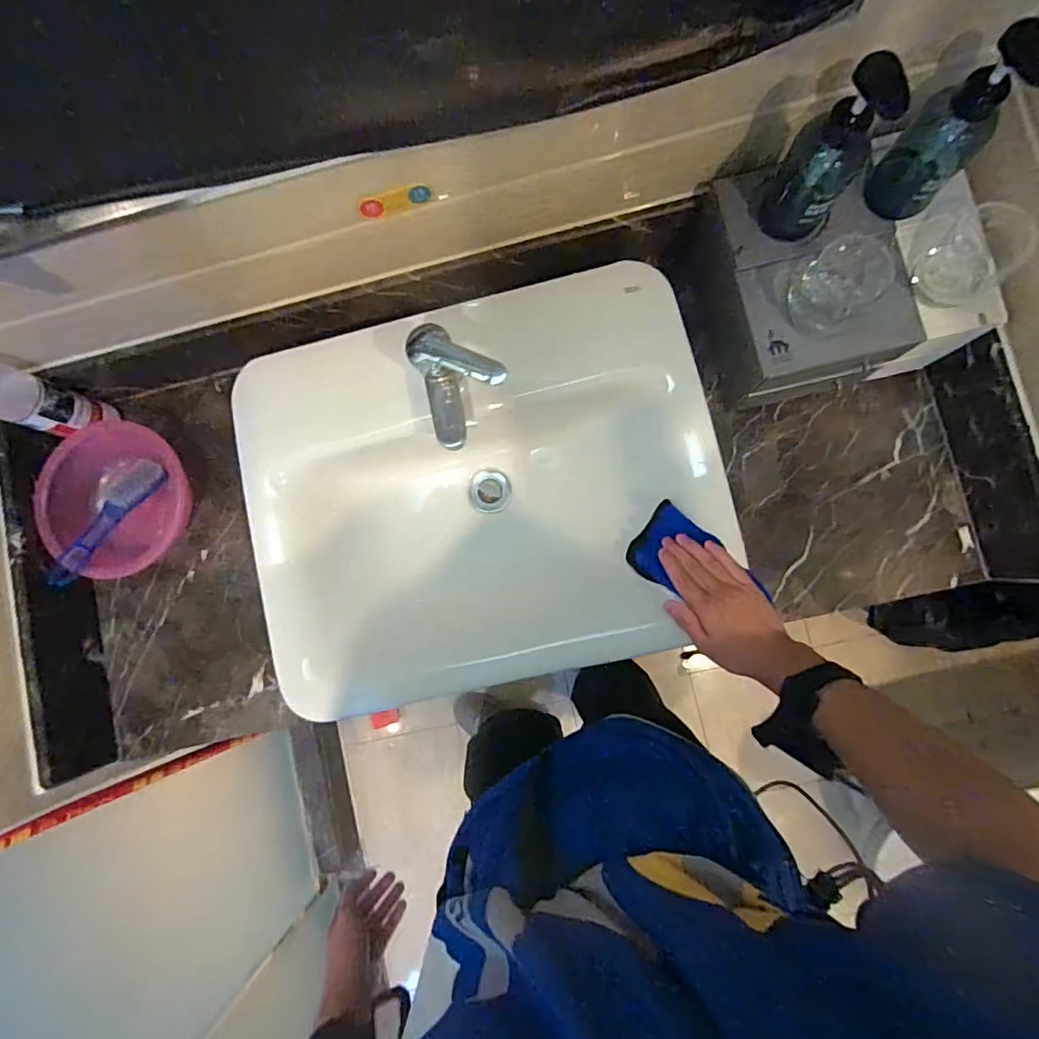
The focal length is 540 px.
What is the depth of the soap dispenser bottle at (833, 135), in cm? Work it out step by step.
Endpoints: (898, 57), (768, 236)
Physical size ≈ 20.3 cm
Size in pixels = √((898 − 768)² + (236 − 57)²) = 221 px
Depth = focal length × physical size ÷ size in pixels = 540 × 20.3 ÷ 221 = 49.6 cm
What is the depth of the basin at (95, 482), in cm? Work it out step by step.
Endpoints: (114, 419), (114, 580)
Physical size ≈ 21.6 cm
Size in pixels = 580 − 419 = 161 px
Depth = focal length × physical size ÷ size in pixels = 540 × 21.6 ÷ 161 = 72.4 cm
